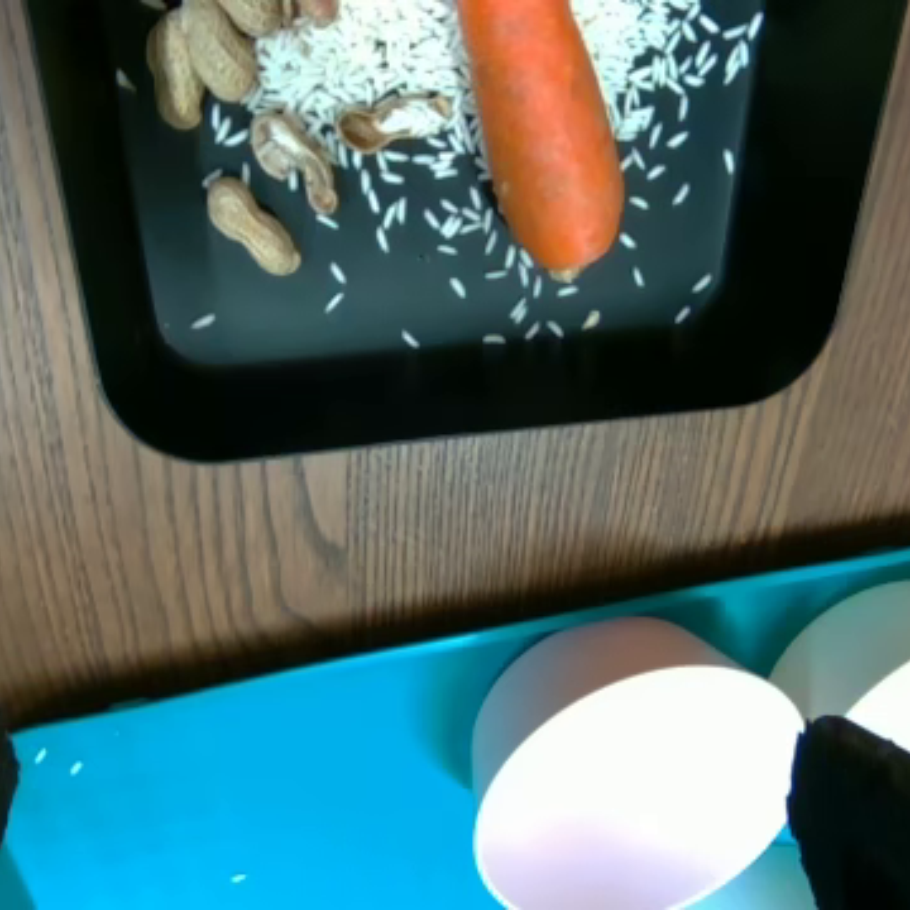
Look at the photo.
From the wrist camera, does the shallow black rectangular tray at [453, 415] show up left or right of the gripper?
The answer is right.
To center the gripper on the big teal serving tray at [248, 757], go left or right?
Left, that's it.
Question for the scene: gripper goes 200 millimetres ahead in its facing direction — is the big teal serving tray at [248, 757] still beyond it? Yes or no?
no
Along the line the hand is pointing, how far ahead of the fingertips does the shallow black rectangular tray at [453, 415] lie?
12.9 centimetres along the approach axis.
